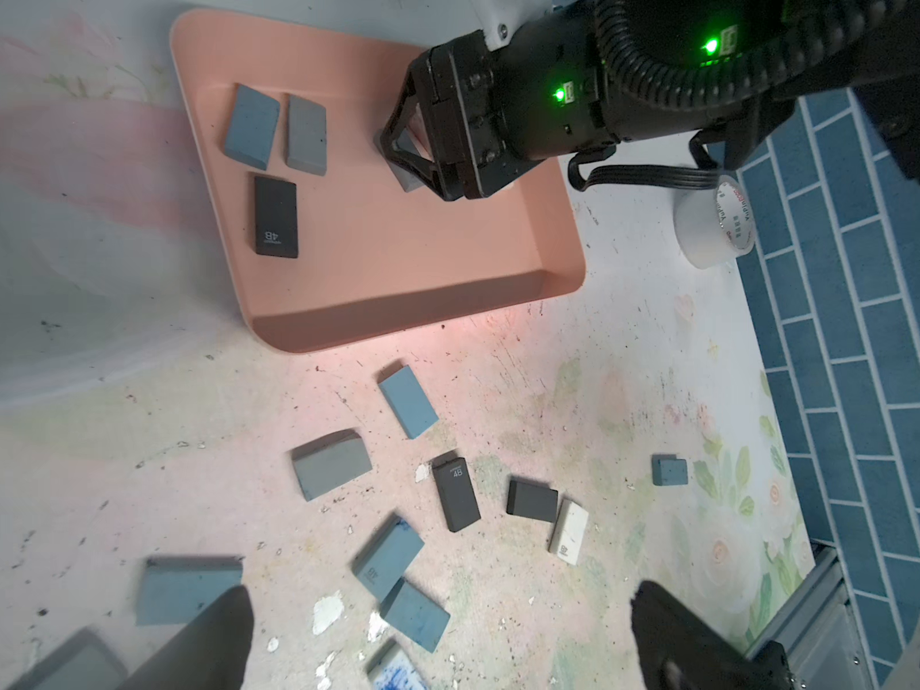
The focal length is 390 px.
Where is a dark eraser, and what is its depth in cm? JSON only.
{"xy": [276, 192], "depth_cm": 24.9}
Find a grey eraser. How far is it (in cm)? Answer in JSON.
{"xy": [307, 118], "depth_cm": 26.6}
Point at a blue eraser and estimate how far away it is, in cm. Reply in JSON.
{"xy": [249, 137], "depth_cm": 24.5}
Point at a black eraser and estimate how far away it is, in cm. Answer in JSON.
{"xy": [533, 499], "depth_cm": 31.4}
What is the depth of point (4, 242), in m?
0.191
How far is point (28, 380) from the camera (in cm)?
18.9
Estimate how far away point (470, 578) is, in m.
0.288
